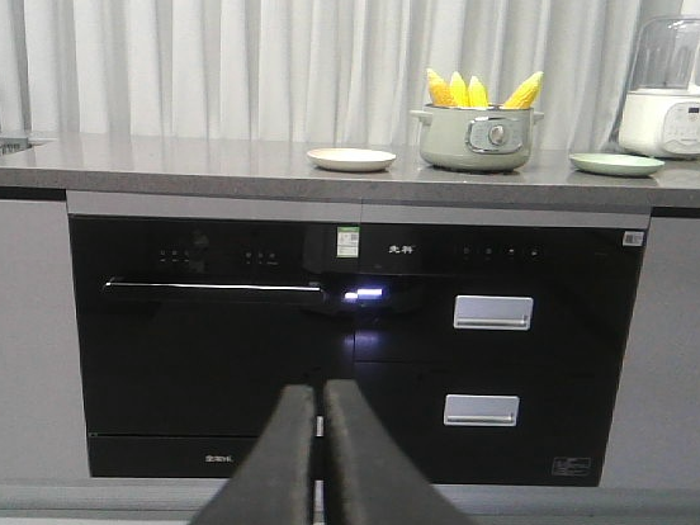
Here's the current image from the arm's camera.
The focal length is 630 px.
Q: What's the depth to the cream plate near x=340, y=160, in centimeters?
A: approx. 128.1 centimeters
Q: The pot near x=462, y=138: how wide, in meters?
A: approx. 0.126 meters
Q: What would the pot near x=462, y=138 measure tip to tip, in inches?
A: approx. 9.1 inches
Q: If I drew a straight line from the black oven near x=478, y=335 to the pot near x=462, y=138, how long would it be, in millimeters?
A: approx. 418 millimeters
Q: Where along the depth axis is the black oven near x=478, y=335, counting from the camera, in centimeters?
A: approx. 134.7 centimeters
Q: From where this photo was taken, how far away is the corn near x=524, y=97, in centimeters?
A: approx. 134.7 centimeters
